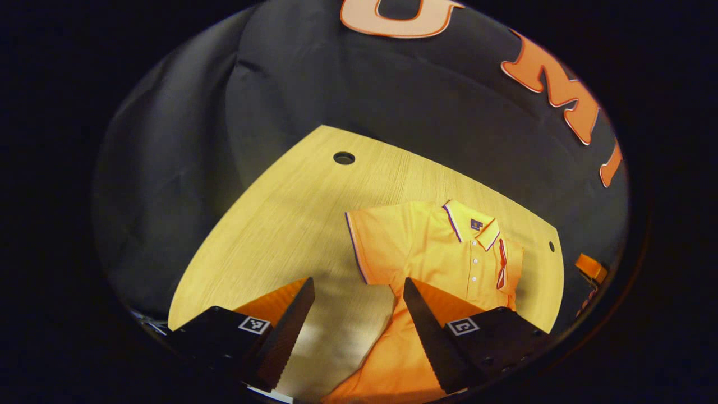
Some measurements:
Would you say the spot at pixel x=415, y=98 or the spot at pixel x=293, y=214 is farther from the camera? the spot at pixel x=415, y=98
whats closer to the camera the spot at pixel x=296, y=95 or the spot at pixel x=468, y=288 the spot at pixel x=468, y=288
If I'm looking through this camera, how far away is the spot at pixel x=222, y=281? 20.8 centimetres
